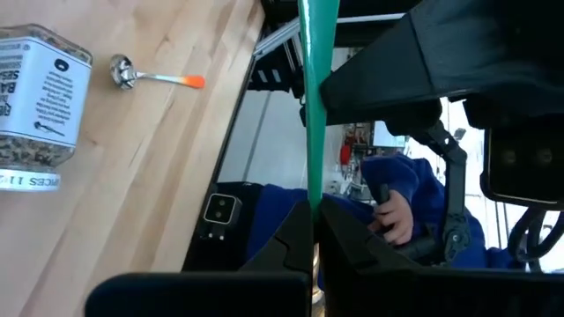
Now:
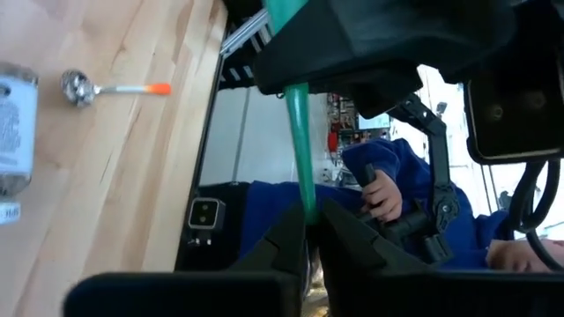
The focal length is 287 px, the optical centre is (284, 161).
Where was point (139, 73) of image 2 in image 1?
[178, 64]
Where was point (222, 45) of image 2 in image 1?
[256, 46]
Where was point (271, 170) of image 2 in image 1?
[282, 175]
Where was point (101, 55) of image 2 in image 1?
[147, 43]
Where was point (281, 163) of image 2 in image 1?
[292, 170]
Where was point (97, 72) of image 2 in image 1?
[141, 59]
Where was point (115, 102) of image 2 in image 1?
[153, 89]
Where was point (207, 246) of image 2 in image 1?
[218, 242]
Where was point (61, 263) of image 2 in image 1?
[85, 238]
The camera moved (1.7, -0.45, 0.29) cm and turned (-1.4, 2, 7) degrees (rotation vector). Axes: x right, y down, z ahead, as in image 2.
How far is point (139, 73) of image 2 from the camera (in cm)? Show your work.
Same point in image 1: (178, 64)
Lens distortion: small
Corrected for the turn = (178, 64) rotated by (1.4, -2, -7) degrees = (154, 69)
Shift in x = 154 − 139 = 15 px
Pixels from centre = 154 − 284 = -130 px
Depth = (focal length × move right − pixels from centre × move ahead) ÷ shift = (287 × 1.7 − (-130) × 0.29) ÷ 15 = (487.9 − (-37.7)) ÷ 15 = 525.6 ÷ 15 = 35.0 cm
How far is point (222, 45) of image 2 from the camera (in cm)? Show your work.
Same point in image 1: (256, 46)
Lens distortion: small
Corrected for the turn = (256, 46) rotated by (1.4, -2, -7) degrees = (231, 42)
Shift in x = 231 − 222 = 9 px, too small to triangulate
Estimated depth ≈ 56.4 cm
